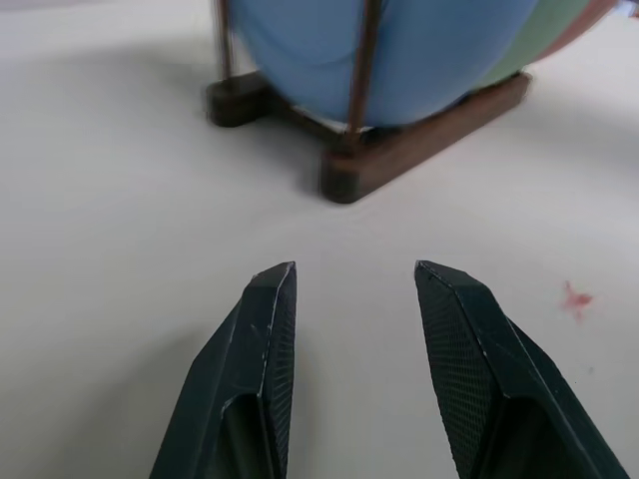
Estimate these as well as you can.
Guess how far the spot at (335, 420) is from the lens. (in mm) A rough figure will do.
~98 millimeters
Depth to the rack located at (419, 139), please. (in mm) A rough figure will do.
~218 millimeters
Depth to the spot at (161, 337), please. (in mm) A rough figure will do.
~127 millimeters
